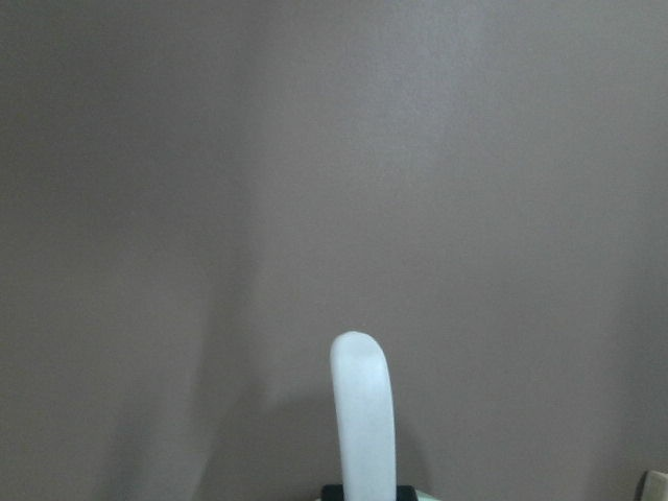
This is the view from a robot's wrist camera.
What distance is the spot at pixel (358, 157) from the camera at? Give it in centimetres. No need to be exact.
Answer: about 27 centimetres
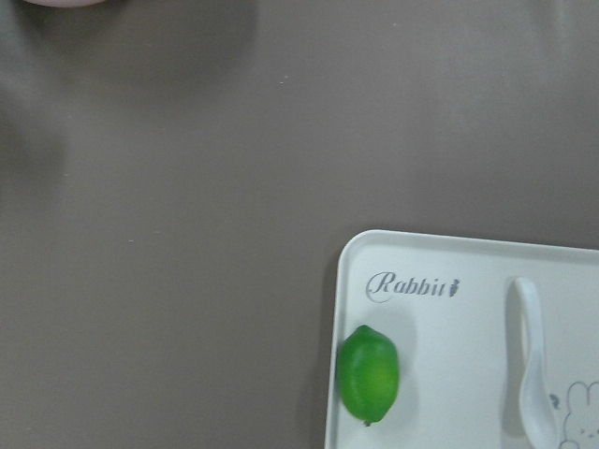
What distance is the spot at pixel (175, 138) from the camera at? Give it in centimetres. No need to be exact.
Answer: about 38 centimetres
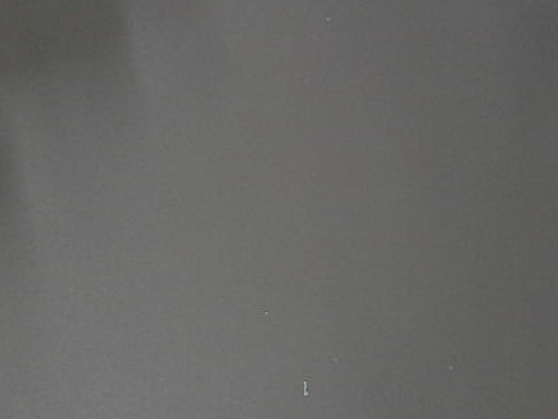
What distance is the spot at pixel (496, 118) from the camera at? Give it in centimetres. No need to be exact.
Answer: about 32 centimetres
